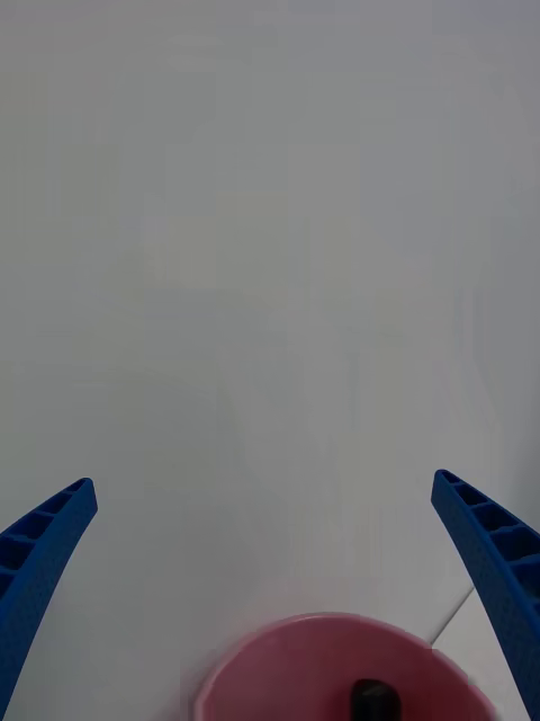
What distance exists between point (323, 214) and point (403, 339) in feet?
0.467

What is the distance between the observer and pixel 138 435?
0.210 metres

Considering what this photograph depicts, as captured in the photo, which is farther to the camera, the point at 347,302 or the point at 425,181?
the point at 425,181

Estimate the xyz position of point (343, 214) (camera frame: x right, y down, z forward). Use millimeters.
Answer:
(50, -98, 292)

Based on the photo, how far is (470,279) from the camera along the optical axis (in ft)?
1.464

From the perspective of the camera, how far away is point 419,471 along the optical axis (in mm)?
427

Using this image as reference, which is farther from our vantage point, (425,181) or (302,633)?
(425,181)

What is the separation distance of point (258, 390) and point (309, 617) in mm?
173

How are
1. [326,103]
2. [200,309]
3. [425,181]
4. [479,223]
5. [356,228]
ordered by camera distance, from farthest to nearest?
[479,223]
[425,181]
[356,228]
[326,103]
[200,309]

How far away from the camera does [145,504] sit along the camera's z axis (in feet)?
0.715

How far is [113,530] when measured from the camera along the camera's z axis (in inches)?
8.16

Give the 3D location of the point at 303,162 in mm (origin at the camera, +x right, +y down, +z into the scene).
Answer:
(20, -117, 258)

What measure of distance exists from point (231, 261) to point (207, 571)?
0.176 meters

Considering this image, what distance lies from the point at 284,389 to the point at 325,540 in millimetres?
137

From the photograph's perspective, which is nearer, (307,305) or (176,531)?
(176,531)

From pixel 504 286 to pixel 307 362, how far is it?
349 mm

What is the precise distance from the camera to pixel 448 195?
0.387 m

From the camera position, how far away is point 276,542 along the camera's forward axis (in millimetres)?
294

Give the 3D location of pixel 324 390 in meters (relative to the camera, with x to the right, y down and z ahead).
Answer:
(0.039, 0.019, 0.306)

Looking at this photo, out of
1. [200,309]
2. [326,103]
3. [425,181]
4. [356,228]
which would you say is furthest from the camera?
[425,181]

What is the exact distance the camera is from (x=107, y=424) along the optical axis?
19.8 cm

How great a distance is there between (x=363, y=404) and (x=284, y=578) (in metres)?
0.138

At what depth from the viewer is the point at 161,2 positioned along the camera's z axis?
0.616 feet
